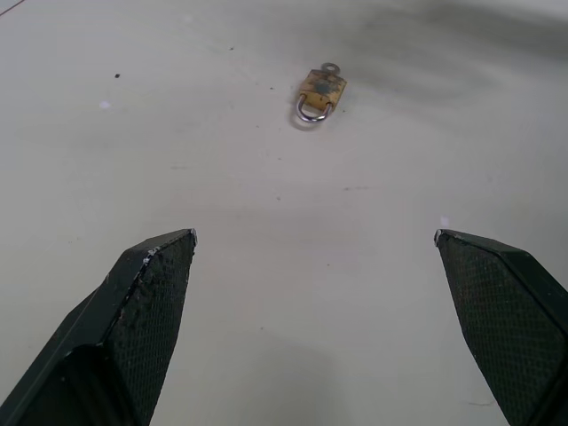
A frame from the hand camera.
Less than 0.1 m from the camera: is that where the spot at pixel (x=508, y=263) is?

yep

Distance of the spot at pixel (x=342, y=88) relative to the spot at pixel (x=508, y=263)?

about 0.161 m

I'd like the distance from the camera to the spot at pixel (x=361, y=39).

about 0.233 m

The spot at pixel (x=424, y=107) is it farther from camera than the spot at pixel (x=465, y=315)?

yep

